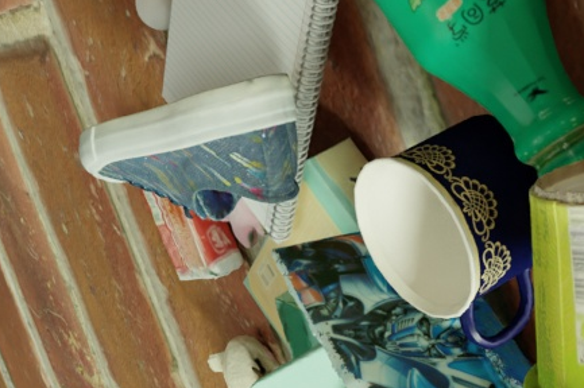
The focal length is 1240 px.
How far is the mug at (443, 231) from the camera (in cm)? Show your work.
Opposite edges: (483, 114), (483, 347)
Physical size ≈ 11.8 cm
Apparent size = 347 - 114 = 233 px
Distance from the camera = focal length × physical size / apparent size = 1240 × 11.8 / 233 = 62.8 cm
